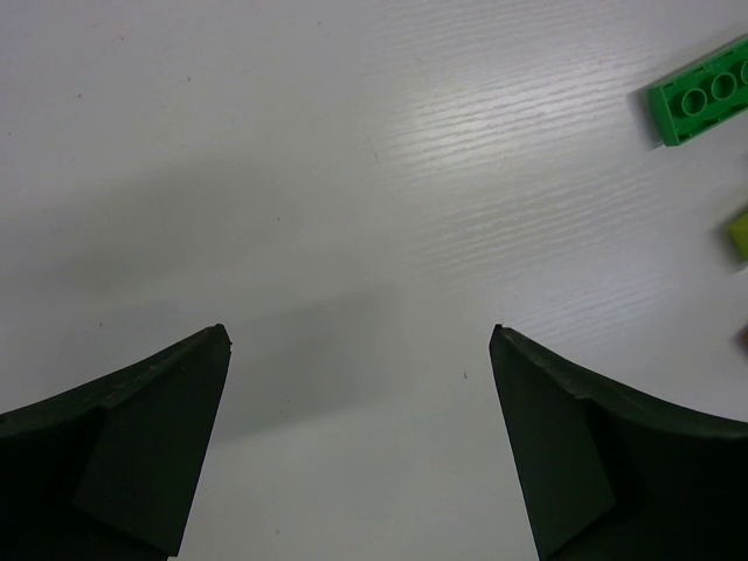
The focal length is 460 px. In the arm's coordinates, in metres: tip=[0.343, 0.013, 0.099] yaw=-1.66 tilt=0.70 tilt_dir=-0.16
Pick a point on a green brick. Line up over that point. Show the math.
Green brick: pixel (699, 98)
Spot straight below the gripper: (354, 285)
Offset right in the picture: about 0.173 m
Offset up in the picture: about 0.093 m
Picture right, in the arm's axes = (cos(yaw), sin(yaw)) = (cos(-1.66), sin(-1.66)) = (-0.089, -0.996)
Picture up, in the arm's axes = (-sin(yaw), cos(yaw)) = (0.996, -0.089)
Move = offset right * picture right + offset up * picture up = 0.173 * (-0.089, -0.996) + 0.093 * (0.996, -0.089) = (0.077, -0.181) m
Goal = tip + move = (0.343, 0.013) + (0.077, -0.181) = (0.420, -0.168) m
Length of the move = sqrt(0.077^2 + (-0.181)^2) = 0.197 m
Lined up before the move (within 0.02 m)? 0.197 >= 0.02, so no
